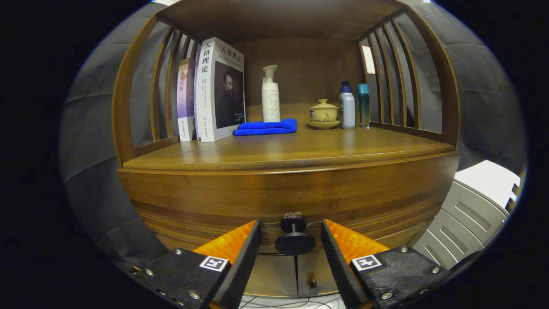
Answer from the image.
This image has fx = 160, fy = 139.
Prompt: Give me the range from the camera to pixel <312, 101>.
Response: approx. 17.7 inches

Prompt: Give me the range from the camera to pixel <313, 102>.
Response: approx. 17.7 inches

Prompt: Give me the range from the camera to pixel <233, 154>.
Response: approx. 7.1 inches

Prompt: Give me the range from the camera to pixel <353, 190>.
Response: approx. 5.4 inches

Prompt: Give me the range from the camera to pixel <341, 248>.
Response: approx. 3.3 inches

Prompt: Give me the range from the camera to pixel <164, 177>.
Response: approx. 6.0 inches

